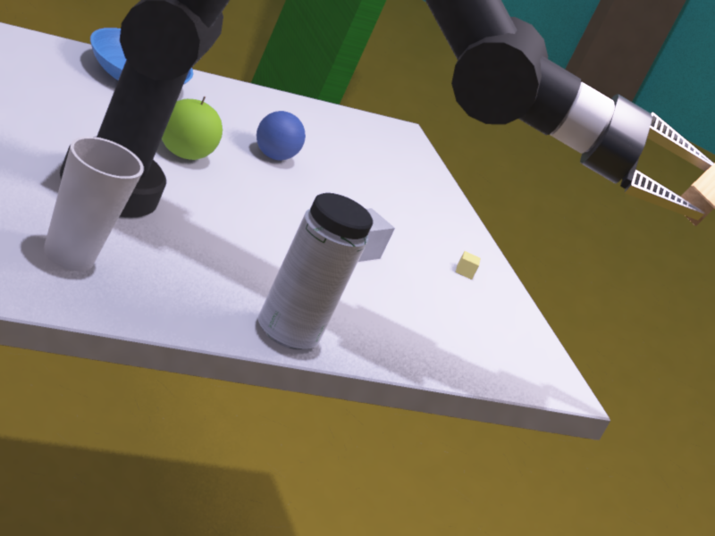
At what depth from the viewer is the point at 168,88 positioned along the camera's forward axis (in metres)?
1.79

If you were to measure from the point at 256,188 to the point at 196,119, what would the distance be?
0.11 meters

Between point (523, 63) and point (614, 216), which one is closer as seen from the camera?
point (523, 63)

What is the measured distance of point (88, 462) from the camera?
2.63 meters

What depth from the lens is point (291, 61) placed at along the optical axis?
341.7 cm

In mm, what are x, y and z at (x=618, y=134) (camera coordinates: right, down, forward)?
(244, -125, 1698)

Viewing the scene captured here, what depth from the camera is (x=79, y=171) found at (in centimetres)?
165.7

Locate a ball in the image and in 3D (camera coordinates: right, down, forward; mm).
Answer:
(281, 135), at (-87, -151, 2066)

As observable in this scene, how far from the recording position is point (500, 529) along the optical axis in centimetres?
291.9

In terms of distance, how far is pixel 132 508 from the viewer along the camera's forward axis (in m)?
2.58

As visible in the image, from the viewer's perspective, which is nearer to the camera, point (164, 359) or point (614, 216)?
point (164, 359)

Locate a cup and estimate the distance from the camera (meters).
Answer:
(89,200), 1.666 meters

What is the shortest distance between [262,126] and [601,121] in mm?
505

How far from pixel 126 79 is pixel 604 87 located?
314.7 cm

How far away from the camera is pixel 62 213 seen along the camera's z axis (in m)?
1.69

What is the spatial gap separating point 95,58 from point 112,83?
0.190 ft

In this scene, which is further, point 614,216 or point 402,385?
point 614,216

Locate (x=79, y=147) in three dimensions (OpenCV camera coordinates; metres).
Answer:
(-0.259, -0.112, 1.694)

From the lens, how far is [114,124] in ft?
5.94
